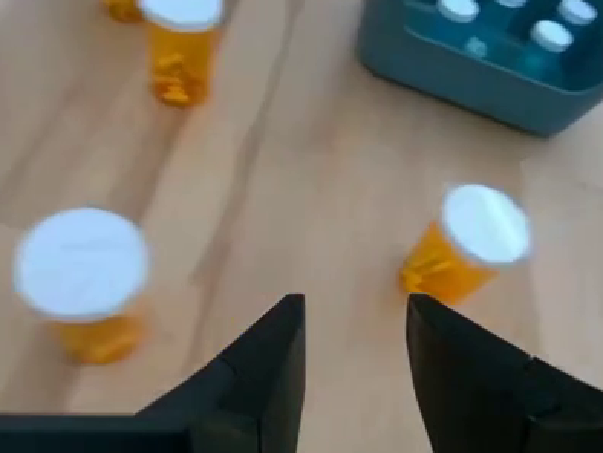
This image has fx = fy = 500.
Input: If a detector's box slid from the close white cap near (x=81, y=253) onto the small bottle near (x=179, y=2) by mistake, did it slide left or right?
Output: right
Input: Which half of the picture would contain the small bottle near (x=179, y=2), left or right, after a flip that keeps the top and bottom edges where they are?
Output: right
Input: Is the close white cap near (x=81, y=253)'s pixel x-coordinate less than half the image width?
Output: yes
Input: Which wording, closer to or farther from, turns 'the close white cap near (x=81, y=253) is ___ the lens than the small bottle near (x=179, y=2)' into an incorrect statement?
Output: farther from
